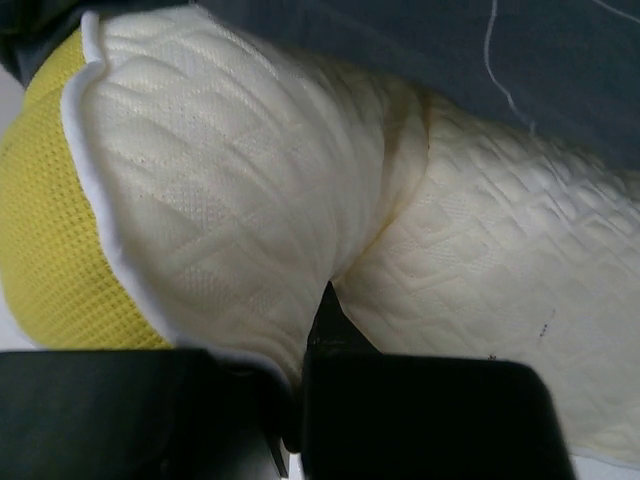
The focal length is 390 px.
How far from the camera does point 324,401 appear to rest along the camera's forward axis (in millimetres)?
30

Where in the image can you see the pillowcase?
[520,60]

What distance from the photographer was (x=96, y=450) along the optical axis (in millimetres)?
27

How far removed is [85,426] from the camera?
2.8cm

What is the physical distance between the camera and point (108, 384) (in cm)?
3.0

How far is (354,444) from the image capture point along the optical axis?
0.090 ft

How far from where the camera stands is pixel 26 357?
0.105 feet

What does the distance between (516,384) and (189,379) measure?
2.9 cm

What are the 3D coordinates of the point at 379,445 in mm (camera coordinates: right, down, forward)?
(4, 15, 27)

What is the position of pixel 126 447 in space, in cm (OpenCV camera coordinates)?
(-1.4, 1.5, 2.7)

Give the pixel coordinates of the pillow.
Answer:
(230,169)

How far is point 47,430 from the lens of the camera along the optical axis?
0.028 meters

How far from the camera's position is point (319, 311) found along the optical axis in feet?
0.339
